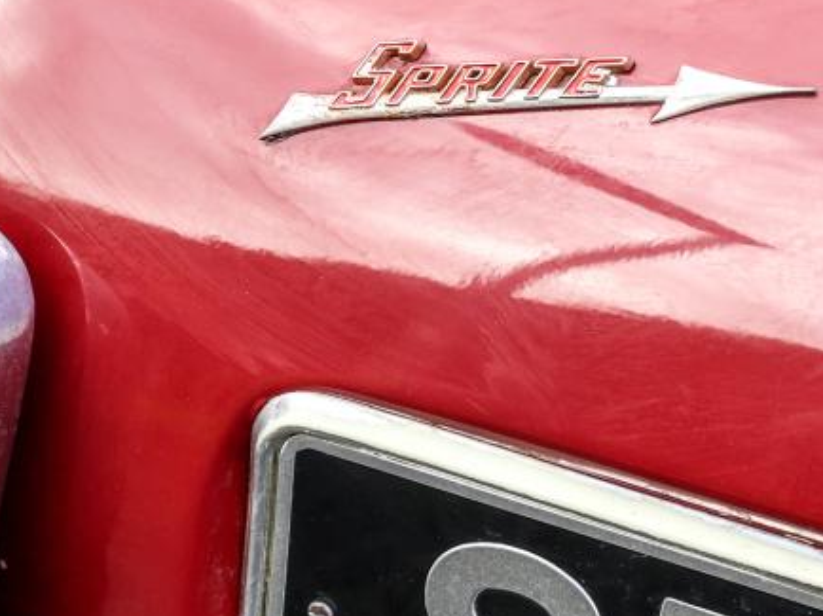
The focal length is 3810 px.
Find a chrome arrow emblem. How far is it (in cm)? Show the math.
Position in the image: (505, 90)
Edge pixels: (291, 93), (816, 90)
Size in the image = √((816 - 291)² + (93 - 90)²) = 525 px
Real size ≈ 15.7 cm
Depth = focal length × real size / size in the image = 3810 × 15.7 / 525 = 113.9 cm
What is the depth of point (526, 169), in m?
1.13
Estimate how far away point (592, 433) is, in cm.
112.6
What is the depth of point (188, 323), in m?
1.17
